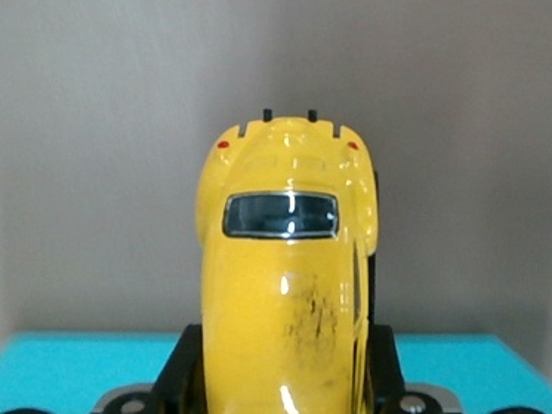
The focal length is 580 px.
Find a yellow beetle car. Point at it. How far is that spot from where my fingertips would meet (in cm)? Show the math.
Where the fingertips would meet: pixel (286, 356), depth ≈ 16.4 cm
Yellow beetle car: pixel (286, 195), depth ≈ 13.9 cm
Ahead = object depth − fingertip depth = 13.9 − 16.4 = -2.5 cm
Right of the fingertips ≈ 0.2 cm
Down from the fingertips ≈ -4.9 cm
Total distance = √(ahead² + right² + down²) = √((-2.5)² + 0.2² + (-4.9)²) = 5.5 cm
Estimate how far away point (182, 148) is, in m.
0.299
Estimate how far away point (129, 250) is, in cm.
30.5
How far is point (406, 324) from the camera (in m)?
0.330
